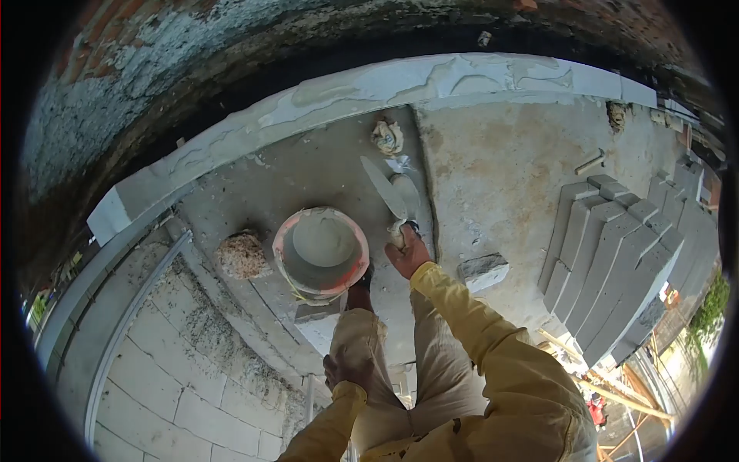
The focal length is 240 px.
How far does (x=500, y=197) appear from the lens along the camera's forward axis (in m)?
0.793

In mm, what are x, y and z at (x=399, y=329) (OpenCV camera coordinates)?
(122, 540, 1133)

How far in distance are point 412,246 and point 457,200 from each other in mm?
396

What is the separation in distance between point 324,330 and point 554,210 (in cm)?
109.6

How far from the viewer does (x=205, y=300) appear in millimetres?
899

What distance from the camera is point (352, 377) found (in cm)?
46.9

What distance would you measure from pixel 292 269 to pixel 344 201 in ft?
0.976

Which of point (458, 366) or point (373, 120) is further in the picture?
point (373, 120)

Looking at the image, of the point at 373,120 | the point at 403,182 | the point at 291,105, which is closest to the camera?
the point at 291,105

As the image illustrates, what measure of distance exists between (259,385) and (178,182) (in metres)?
1.215

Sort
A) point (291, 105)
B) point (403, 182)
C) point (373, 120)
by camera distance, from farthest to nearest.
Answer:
point (403, 182)
point (373, 120)
point (291, 105)

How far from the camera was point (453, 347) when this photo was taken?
47.7 cm

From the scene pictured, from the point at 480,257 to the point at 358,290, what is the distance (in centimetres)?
52.7

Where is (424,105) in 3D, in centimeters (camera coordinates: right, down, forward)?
(14.6, -35.3, 62.7)

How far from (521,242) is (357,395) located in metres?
0.895

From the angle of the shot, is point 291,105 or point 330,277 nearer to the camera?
point 291,105

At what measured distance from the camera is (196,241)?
0.806 meters

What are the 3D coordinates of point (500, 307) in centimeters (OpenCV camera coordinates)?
(67.6, 44.8, 109.3)

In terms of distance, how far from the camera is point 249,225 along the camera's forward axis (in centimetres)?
82.1

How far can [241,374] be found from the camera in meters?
0.934

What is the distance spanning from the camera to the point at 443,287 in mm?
434

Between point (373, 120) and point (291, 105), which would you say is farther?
point (373, 120)

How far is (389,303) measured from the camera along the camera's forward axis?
1043 millimetres
